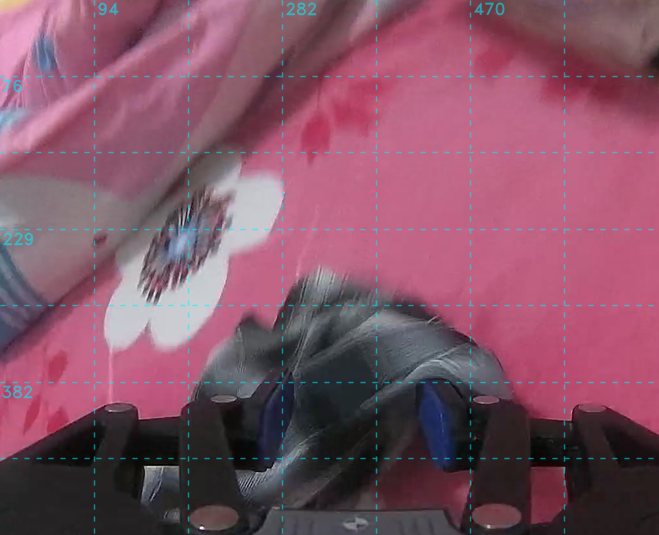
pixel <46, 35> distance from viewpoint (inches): 18.9
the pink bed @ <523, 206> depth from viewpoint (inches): 11.1
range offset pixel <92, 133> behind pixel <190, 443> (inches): 13.4
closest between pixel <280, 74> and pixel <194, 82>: pixel <194, 82>
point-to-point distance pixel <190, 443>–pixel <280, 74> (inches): 18.9
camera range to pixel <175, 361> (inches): 15.4
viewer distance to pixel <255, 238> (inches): 16.5
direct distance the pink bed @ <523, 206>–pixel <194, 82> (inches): 12.7
